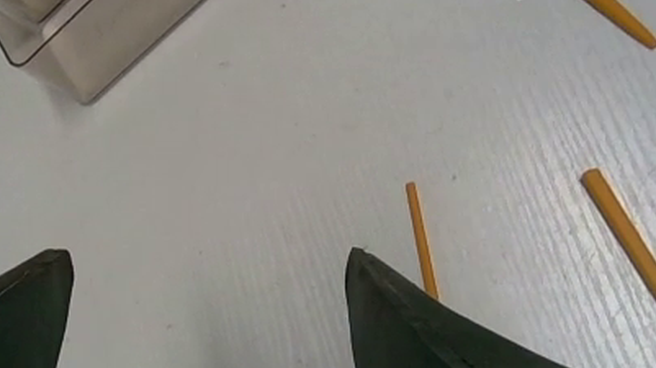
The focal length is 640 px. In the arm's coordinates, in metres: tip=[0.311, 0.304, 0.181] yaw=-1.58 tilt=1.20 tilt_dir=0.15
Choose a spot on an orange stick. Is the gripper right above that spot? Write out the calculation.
Orange stick: at (596, 185)
Where the gripper would land: (357, 324)
Gap right in the image ≈ 0.104 m
Gap up in the image ≈ 0.053 m
Image right, in the arm's axes = (cos(yaw), sin(yaw)) = (cos(-1.58), sin(-1.58)) = (-0.009, -1.000)
Image up, in the arm's axes = (-sin(yaw), cos(yaw)) = (1.000, -0.009)
Move = gap right * image right + gap up * image up = 0.104 * (-0.009, -1.000) + 0.053 * (1.000, -0.009) = (0.052, -0.104) m
Target = tip + move = (0.311, 0.304) + (0.052, -0.104) = (0.363, 0.200) m
Distance to move = sqrt(0.052^2 + (-0.104)^2) = 0.116 m
Lined up (within 0.02 m)? 0.116 >= 0.02, so no
